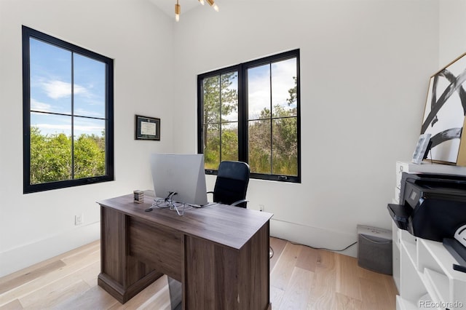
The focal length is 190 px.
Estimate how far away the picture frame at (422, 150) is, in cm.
148.8
